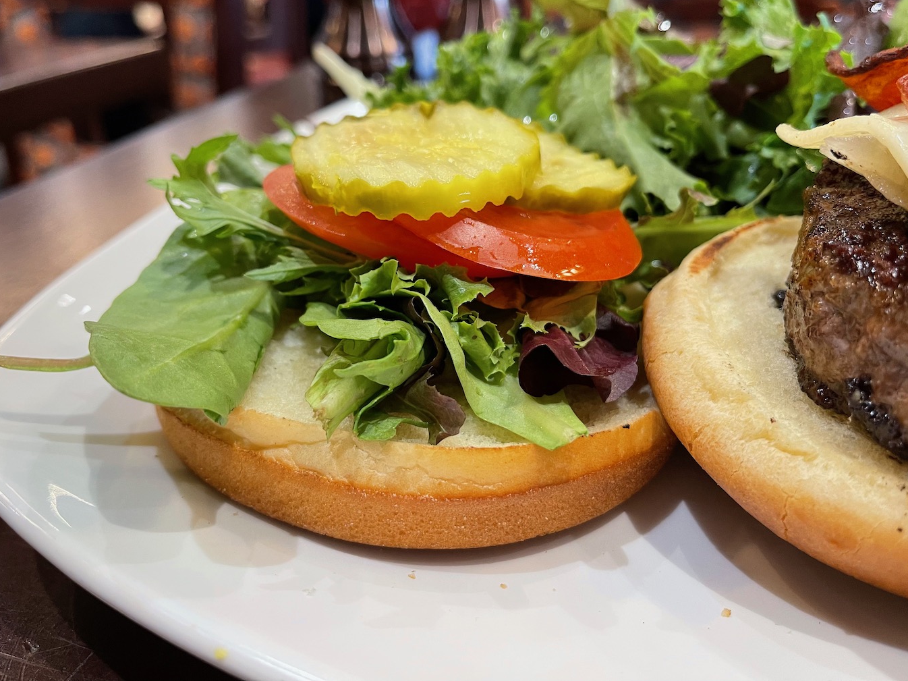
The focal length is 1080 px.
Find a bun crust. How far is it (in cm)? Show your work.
Position in the image: (417, 478)
Edge pixels: (178, 454), (639, 486)
Span in pixels = sqrt((639 - 178)^2 + (486 - 454)^2) = 462 px
Physical span: about 8.9 cm
Depth = focal length * physical span / span in pixels = 1080 * 8.9 / 462 = 20.8 cm
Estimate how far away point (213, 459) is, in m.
0.21
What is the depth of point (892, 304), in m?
0.18
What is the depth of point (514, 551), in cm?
21.3
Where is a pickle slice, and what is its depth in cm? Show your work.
Position in the image: (418, 160)
Edge pixels: (295, 167), (540, 154)
Span in pixels = sqrt((540 - 295)^2 + (167 - 154)^2) = 245 px
Physical span: about 5.2 cm
Depth = focal length * physical span / span in pixels = 1080 * 5.2 / 245 = 22.9 cm
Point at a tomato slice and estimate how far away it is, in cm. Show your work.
Position in the image: (362, 229)
Edge pixels: (263, 189), (510, 274)
Span in pixels = sqrt((510 - 263)^2 + (274 - 189)^2) = 261 px
Physical span: about 5.6 cm
Depth = focal length * physical span / span in pixels = 1080 * 5.6 / 261 = 23.2 cm
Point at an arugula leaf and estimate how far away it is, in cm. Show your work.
Position in the image: (187, 327)
Edge pixels: (117, 389), (246, 268)
Span in pixels = sqrt((246 - 117)^2 + (389 - 268)^2) = 177 px
Physical span: about 3.7 cm
Depth = focal length * physical span / span in pixels = 1080 * 3.7 / 177 = 22.6 cm
